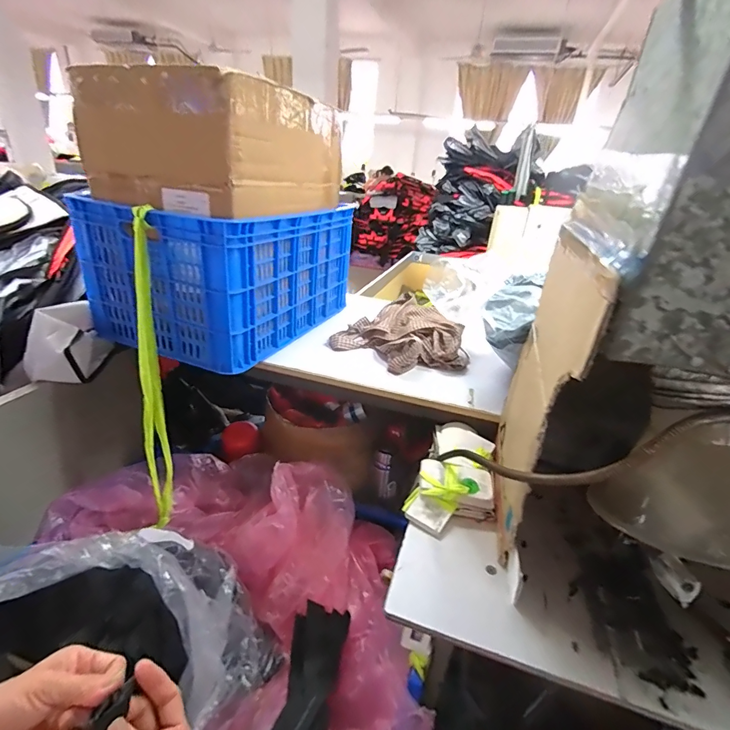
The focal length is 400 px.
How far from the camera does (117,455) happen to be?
3.060 ft

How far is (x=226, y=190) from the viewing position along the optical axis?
2.380ft

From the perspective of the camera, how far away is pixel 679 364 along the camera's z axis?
32.6 cm

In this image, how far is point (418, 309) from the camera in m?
1.052

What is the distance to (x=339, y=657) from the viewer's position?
68.0 centimetres

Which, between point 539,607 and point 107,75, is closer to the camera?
point 539,607

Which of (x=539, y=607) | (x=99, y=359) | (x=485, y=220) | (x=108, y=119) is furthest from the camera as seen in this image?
(x=485, y=220)

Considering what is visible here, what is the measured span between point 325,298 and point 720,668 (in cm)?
100.0

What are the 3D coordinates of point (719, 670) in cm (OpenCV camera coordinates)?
(41.7, 36.1, 47.2)

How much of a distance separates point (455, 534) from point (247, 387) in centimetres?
131.3

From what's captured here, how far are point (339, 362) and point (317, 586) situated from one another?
1272 millimetres

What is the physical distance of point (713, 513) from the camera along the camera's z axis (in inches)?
15.30

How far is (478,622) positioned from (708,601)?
326 millimetres

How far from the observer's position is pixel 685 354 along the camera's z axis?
321 millimetres

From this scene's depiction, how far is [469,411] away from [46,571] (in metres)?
0.757

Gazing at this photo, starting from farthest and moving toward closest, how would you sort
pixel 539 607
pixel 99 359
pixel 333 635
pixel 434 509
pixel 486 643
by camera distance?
pixel 99 359
pixel 333 635
pixel 434 509
pixel 539 607
pixel 486 643

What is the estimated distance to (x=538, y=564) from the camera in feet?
1.906

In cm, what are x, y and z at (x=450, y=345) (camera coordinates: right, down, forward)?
(21.0, -4.8, 97.9)

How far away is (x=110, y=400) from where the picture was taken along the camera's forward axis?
893 mm

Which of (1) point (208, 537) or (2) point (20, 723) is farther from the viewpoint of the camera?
(1) point (208, 537)

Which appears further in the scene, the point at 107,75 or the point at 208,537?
the point at 208,537

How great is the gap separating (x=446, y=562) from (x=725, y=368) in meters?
0.418

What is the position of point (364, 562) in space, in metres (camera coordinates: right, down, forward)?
(-0.002, 0.426, 0.861)
